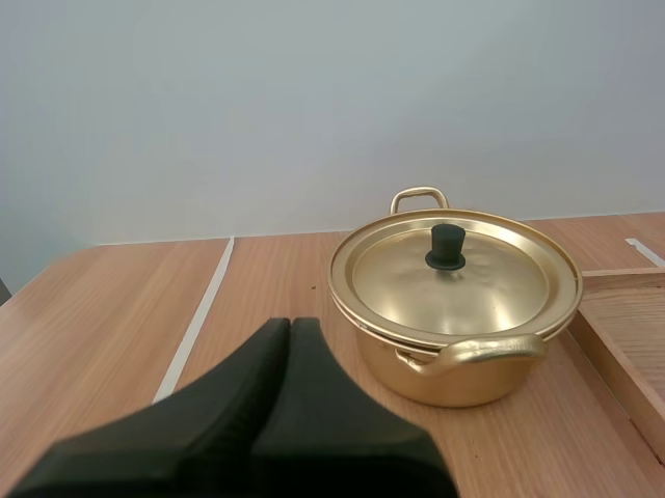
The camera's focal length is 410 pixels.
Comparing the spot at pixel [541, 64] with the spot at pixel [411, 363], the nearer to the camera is the spot at pixel [411, 363].
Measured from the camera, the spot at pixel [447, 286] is 26.5 cm away.
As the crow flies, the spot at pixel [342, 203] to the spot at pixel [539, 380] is 29.1 cm.
